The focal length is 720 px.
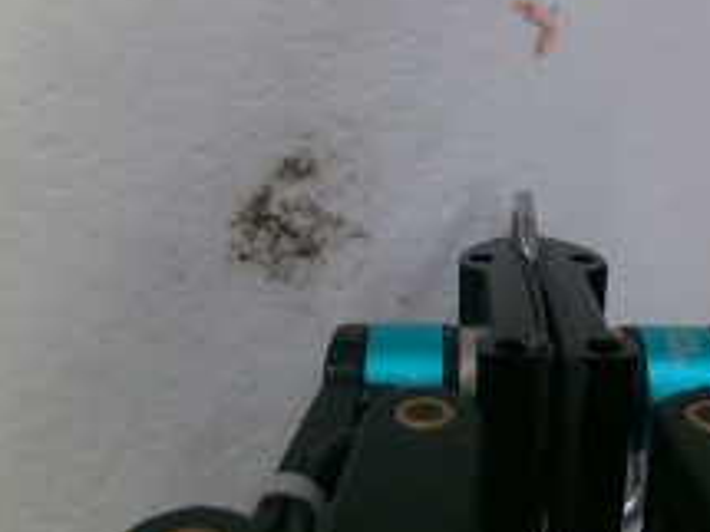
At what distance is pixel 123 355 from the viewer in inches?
4.97

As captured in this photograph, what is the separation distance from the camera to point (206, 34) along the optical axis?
125 mm

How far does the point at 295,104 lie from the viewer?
0.12 metres

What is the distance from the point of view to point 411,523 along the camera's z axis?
0.06 meters

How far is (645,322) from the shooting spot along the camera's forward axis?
0.12 m

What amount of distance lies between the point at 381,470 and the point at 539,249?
0.05m

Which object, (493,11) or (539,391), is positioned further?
(493,11)

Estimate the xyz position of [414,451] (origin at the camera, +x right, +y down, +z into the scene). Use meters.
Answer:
(0.006, 0.017, 0.067)

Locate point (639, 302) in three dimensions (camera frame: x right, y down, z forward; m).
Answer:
(0.051, 0.007, 0.123)

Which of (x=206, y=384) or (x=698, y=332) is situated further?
(x=206, y=384)

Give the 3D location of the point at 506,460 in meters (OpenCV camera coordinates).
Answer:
(0.017, 0.022, 0.078)

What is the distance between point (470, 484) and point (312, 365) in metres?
0.07

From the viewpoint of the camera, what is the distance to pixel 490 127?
0.404 feet

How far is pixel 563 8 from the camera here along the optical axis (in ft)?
0.40

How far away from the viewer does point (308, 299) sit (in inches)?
4.91

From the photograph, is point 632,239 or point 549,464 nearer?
point 549,464

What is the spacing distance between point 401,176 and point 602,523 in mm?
67

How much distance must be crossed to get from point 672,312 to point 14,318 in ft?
0.37

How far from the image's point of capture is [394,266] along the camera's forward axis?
12.4cm

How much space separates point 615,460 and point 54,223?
0.321 ft

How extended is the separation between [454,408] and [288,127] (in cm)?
6.7
